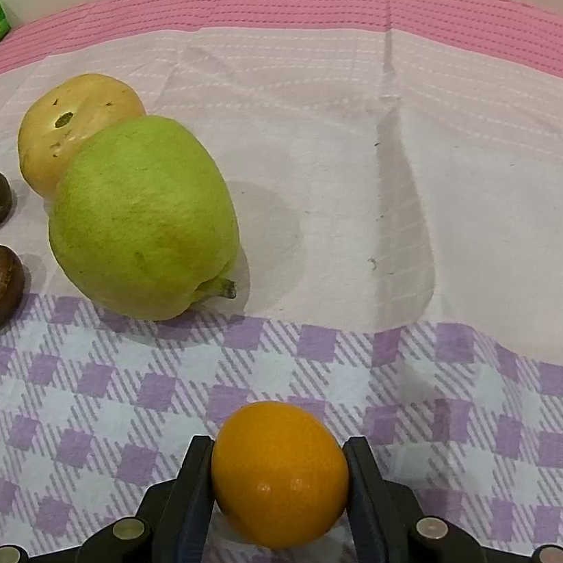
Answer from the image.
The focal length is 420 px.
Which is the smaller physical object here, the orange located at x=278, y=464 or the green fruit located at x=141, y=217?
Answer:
The orange
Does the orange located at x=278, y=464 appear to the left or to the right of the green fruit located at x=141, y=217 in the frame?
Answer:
Right
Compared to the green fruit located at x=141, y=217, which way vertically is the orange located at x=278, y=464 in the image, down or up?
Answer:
Down
